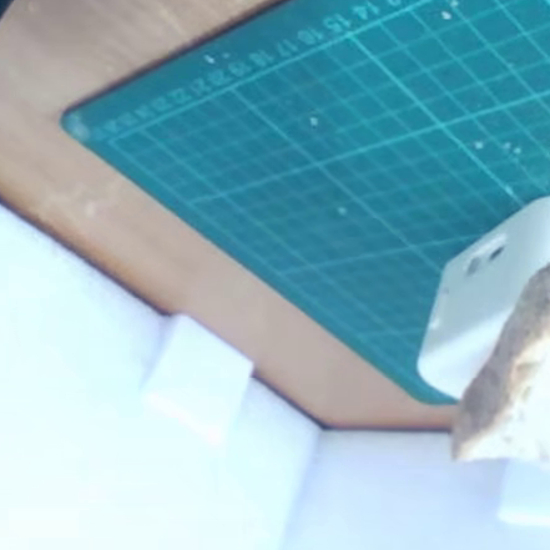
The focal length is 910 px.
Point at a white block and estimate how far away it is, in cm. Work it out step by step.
Location: (201, 373)
Endpoints: (172, 417), (218, 339)
Size in pixels = √((218 − 172)² + (417 − 339)²) = 91 px
Real size ≈ 6.5 cm
Distance = focal length × real size / size in pixels = 910 × 6.5 / 91 = 65.0 cm
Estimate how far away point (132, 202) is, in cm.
53.8
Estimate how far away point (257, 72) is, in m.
0.393
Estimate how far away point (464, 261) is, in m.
0.439
